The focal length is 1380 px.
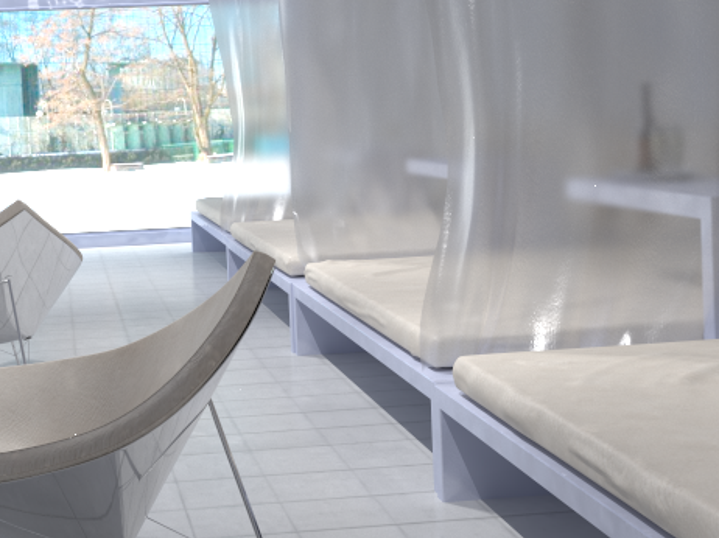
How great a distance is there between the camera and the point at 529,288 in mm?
3748

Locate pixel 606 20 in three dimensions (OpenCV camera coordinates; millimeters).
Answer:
(644, -654, 3688)

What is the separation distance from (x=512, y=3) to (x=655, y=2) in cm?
39

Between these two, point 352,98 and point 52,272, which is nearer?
point 52,272

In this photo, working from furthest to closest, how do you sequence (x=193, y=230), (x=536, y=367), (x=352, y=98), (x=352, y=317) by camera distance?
(x=193, y=230), (x=352, y=98), (x=352, y=317), (x=536, y=367)

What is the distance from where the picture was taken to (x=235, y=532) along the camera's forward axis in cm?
345

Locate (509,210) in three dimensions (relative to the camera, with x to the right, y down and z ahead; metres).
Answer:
(0.39, -0.16, 3.71)

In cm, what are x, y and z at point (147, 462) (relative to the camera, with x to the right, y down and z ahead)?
(-38, 35, 246)

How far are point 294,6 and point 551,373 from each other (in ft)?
9.36

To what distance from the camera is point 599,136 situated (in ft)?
12.2

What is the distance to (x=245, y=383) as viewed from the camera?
17.3 ft

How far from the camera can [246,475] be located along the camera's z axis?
397 cm

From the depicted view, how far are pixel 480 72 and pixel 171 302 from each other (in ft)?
13.8

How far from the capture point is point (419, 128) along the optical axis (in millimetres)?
5902

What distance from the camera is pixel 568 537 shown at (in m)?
3.39

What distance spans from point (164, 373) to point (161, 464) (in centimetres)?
46

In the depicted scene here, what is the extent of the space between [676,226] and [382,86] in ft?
7.42

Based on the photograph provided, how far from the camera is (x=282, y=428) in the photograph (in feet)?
14.9

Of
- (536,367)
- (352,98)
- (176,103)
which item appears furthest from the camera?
(176,103)

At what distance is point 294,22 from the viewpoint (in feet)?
18.7

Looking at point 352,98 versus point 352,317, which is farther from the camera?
point 352,98

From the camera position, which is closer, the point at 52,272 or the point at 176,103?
the point at 52,272

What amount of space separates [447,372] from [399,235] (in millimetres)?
2149
